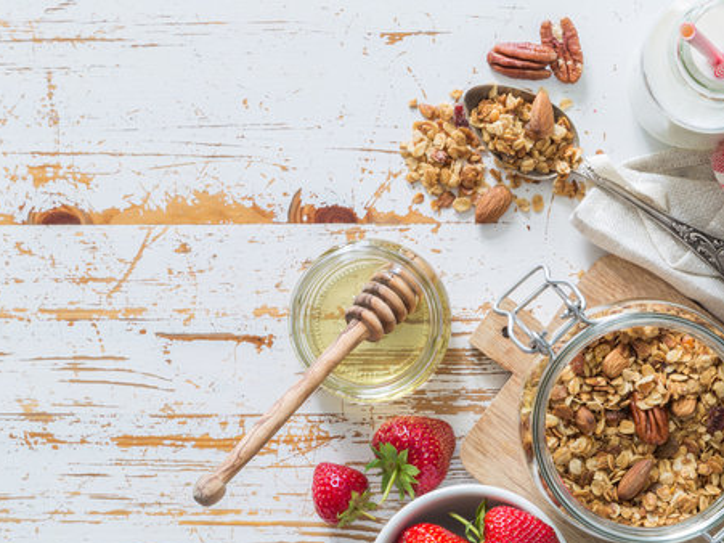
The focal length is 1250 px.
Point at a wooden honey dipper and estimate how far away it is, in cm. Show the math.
Pixel: (362, 326)
Edges: (198, 500), (410, 275)
Size in pixels = sqrt((410 - 198)**2 + (500 - 275)**2) = 309 px
Actual size ~ 15.1 cm
Distance from the camera = focal length * actual size / size in pixels = 1250 * 15.1 / 309 = 61.1 cm
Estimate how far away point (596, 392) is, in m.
0.598
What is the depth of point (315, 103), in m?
0.661
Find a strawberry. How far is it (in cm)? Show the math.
Pixel: (411, 453)
Edges: (381, 482), (447, 423)
Size in pixels = sqrt((447 - 381)**2 + (482 - 423)**2) = 89 px
Actual size ~ 4.4 cm
Distance from the camera = focal length * actual size / size in pixels = 1250 * 4.4 / 89 = 61.8 cm
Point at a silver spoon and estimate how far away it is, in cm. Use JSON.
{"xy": [707, 246], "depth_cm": 61.7}
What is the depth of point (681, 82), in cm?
60.3
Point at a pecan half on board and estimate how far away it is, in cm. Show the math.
Pixel: (522, 60)
Edges: (487, 57), (554, 61)
Size in pixels = sqrt((554 - 487)**2 + (61 - 57)**2) = 67 px
Actual size ~ 3.5 cm
Distance from the camera = focal length * actual size / size in pixels = 1250 * 3.5 / 67 = 65.3 cm
